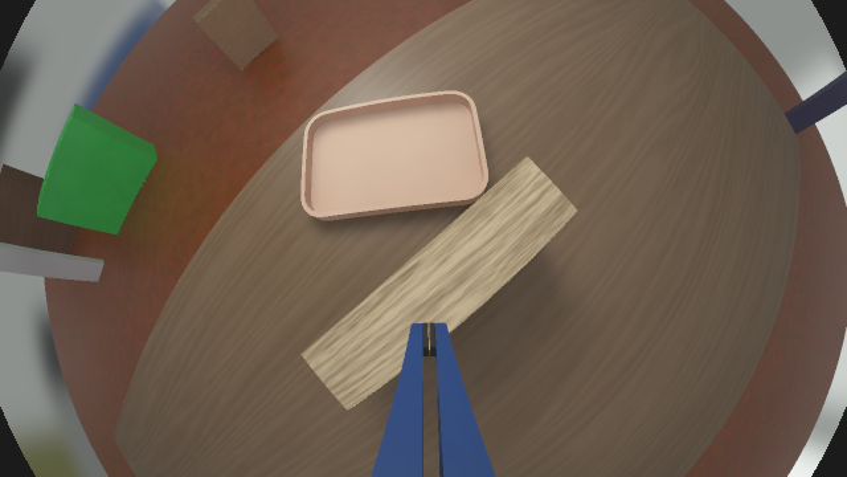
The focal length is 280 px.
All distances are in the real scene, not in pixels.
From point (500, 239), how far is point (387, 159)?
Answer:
0.175 m.
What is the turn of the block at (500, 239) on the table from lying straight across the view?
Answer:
41°.
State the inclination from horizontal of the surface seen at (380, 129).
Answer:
0°.
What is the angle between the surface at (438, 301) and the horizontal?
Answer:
0°.
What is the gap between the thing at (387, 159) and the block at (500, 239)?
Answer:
0.015 m.
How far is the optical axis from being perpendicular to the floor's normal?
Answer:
80°.
